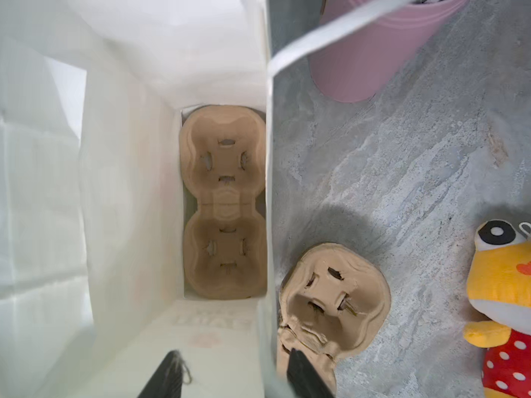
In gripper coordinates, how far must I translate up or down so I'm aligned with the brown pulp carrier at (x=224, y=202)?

Down: 3.4 cm.

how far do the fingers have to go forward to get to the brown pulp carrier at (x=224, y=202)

Roughly 22.8 cm.

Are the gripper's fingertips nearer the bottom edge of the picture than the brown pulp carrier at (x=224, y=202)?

Yes.

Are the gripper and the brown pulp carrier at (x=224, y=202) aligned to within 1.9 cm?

No.

